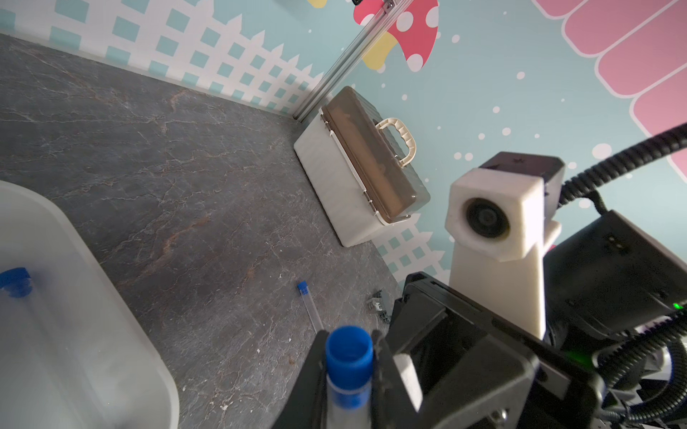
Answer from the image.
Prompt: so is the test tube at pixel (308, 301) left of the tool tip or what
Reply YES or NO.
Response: YES

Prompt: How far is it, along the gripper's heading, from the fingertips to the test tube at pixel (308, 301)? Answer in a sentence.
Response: The gripper's remaining advance to be level with the test tube at pixel (308, 301) is 0.236 m.

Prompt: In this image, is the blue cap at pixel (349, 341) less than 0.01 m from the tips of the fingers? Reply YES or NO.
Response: NO

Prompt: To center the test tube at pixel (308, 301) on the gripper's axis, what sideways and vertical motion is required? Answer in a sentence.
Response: To center the test tube at pixel (308, 301) on the tool axis, the gripper moves 0.064 m to the left and 0.230 m down.

